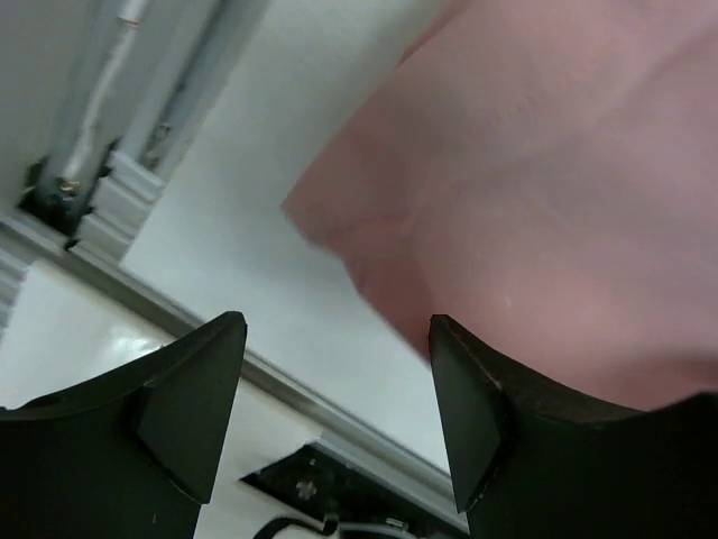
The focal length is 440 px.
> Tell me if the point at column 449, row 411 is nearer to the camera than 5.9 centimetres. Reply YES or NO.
NO
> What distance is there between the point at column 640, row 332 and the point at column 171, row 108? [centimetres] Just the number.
20.6
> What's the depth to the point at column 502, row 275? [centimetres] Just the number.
17.3
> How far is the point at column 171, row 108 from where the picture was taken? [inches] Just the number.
6.7
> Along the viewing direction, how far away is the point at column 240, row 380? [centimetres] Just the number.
26.2
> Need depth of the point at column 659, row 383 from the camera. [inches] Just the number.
7.2
